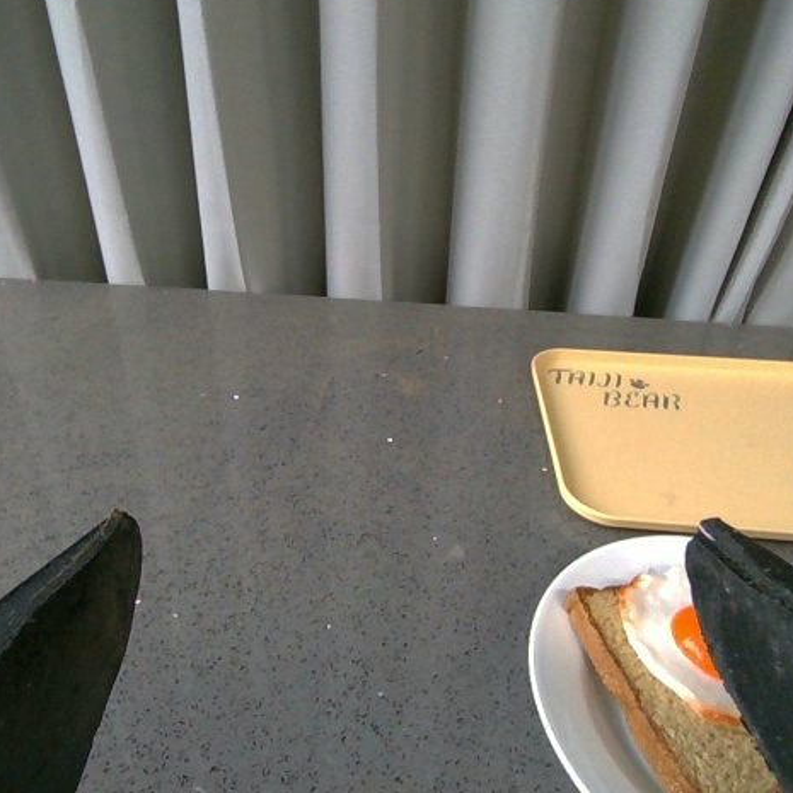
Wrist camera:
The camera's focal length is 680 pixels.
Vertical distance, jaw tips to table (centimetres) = 23.4
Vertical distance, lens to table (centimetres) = 30.6
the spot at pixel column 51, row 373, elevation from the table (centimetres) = 0.0
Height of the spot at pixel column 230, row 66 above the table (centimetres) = 23.6
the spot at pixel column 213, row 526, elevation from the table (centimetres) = 0.0
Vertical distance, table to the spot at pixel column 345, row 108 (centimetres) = 19.9
